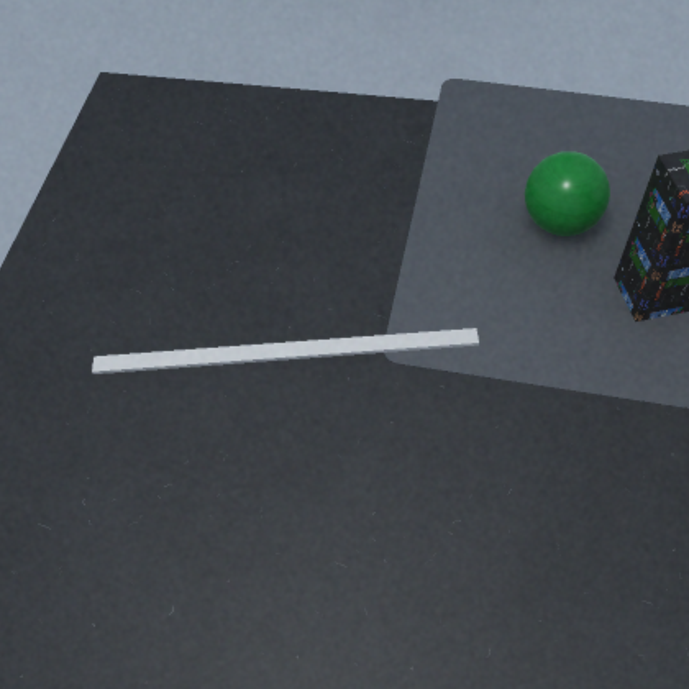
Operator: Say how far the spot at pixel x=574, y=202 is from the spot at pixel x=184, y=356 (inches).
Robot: 13 inches.
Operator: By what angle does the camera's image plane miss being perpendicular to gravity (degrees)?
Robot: 34 deg.
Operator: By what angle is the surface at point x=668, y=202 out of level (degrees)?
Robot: 90 deg.
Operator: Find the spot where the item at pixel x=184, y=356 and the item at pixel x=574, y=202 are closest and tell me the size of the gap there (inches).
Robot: 4 inches.
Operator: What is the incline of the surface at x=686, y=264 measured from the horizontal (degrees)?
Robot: 90 deg.
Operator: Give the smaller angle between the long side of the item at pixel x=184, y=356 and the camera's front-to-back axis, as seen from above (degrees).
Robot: 89 deg.
